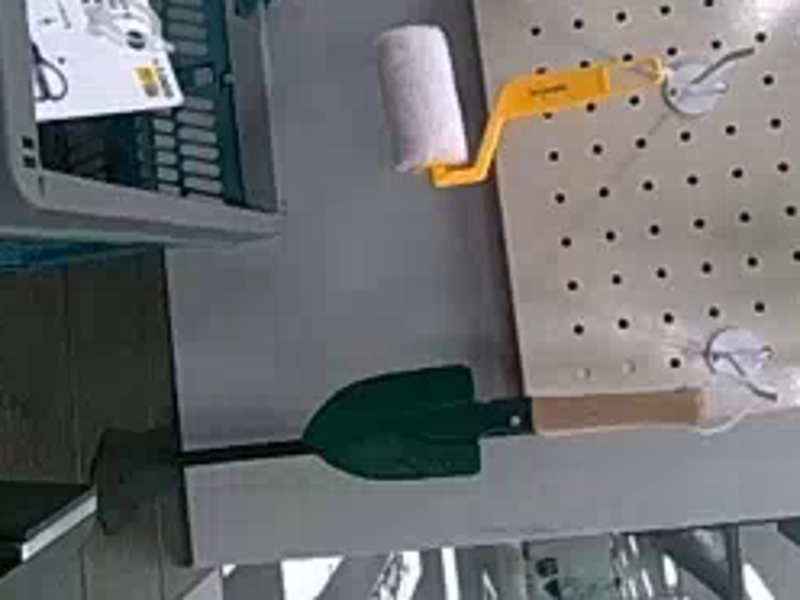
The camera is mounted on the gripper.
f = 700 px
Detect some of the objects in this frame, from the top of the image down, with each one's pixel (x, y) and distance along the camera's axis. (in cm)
- clear suction cup hook: [133, 27]; 36.1 cm
- clear suction cup hook: [698, 85]; 45.9 cm
- yellow paint roller: [420, 101]; 37.9 cm
- clear suction cup hook: [737, 353]; 44.4 cm

